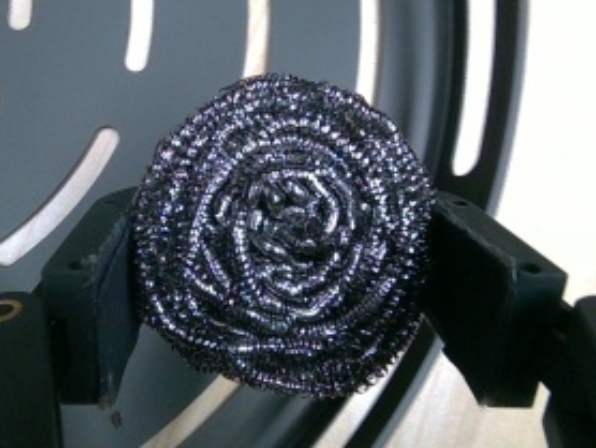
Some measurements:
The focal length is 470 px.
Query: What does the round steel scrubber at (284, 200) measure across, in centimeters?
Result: 5.3 centimeters.
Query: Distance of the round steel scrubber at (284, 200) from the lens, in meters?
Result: 0.079 meters.
